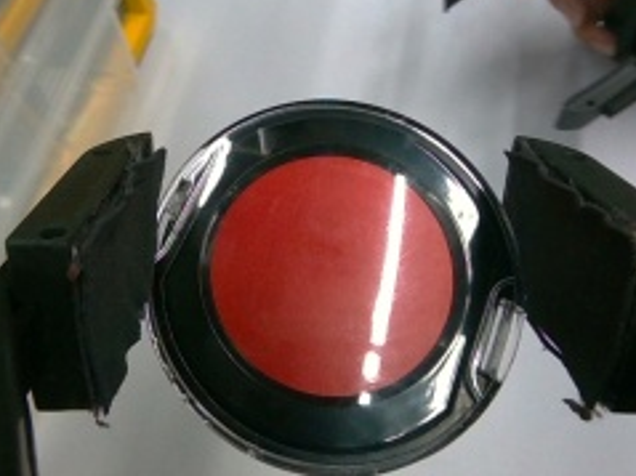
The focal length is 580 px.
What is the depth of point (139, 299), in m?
0.085
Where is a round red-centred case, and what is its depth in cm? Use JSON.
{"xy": [336, 320], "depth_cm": 7.9}
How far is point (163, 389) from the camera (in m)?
0.304
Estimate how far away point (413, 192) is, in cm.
8.6
